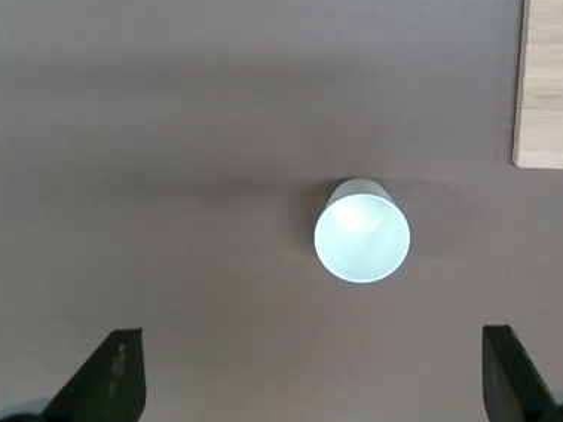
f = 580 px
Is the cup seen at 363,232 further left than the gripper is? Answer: no
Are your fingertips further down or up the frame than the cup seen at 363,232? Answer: down
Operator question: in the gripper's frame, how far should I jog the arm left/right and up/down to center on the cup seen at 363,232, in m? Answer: 0.025 m right, 0.080 m down
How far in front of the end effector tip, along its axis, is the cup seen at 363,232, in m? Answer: 0.363 m
